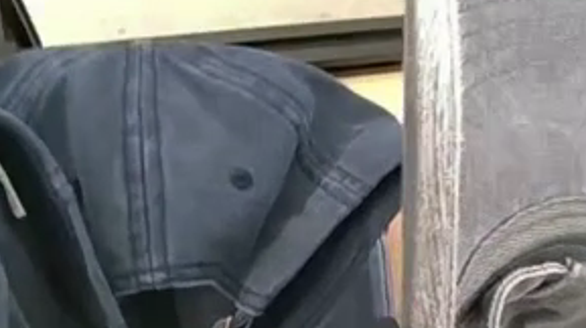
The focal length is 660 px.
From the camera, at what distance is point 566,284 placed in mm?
142

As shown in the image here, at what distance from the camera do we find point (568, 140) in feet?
0.507

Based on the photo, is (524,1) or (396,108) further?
(396,108)

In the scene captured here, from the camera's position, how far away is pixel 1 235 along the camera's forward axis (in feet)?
0.688

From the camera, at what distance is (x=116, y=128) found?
25.9 cm

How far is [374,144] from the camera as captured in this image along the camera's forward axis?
275mm

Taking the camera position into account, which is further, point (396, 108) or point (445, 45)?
point (396, 108)

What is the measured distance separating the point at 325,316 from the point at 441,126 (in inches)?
7.16

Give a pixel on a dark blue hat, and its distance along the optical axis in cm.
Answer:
(155,241), 24.7 cm

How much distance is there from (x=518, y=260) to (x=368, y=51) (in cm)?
18.9

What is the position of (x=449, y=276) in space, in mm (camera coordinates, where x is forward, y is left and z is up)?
(87, -21, -15)

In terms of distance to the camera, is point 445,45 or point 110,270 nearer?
point 445,45

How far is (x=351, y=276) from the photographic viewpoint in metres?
0.261

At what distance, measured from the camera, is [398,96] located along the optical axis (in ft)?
1.051

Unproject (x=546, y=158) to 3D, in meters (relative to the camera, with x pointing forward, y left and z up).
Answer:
(0.152, -0.060, 0.001)

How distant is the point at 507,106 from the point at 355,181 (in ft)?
0.396

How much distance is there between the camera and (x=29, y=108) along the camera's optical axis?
25.5 centimetres

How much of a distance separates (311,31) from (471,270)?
0.695 feet
